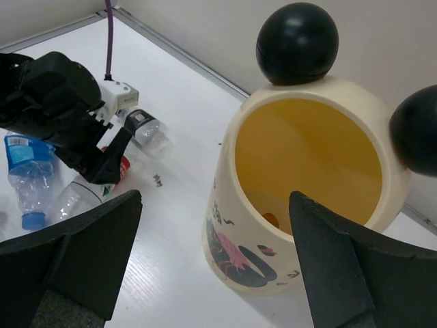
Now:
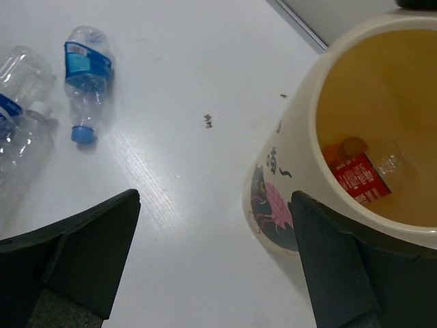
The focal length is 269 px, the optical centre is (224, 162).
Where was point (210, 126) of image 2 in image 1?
[161, 185]
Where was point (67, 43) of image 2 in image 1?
[7, 137]
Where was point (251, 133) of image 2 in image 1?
[200, 184]
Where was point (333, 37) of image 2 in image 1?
[255, 87]
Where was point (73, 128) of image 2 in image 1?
[23, 216]
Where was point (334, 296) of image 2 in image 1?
on the gripper
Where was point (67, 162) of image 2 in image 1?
hidden
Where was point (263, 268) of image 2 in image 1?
[236, 310]
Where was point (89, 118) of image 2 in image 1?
[38, 203]
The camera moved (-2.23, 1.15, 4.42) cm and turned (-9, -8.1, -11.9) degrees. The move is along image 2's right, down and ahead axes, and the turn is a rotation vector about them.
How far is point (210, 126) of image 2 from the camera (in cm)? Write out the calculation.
Same point in image 1: (161, 185)
Lens distortion: small
Corrected for the turn = (161, 185) rotated by (9, 8.1, 11.9) degrees = (201, 134)
Shift in x = 201 - 210 = -9 px, too small to triangulate
Estimated depth ≈ 50.1 cm
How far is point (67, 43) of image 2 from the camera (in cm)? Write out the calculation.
Same point in image 1: (7, 137)
Lens distortion: small
Corrected for the turn = (7, 137) rotated by (9, 8.1, 11.9) degrees = (70, 60)
Shift in y = 60 - 43 = 17 px
Pixels from centre = 60 - 162 = -102 px
Depth = (focal length * move down - pixels from centre * move ahead) / shift = (269 * 1.15 - (-102) * 4.42) / 17 = (309.35 - (-450.84)) / 17 = 760.19 / 17 = 44.7 cm
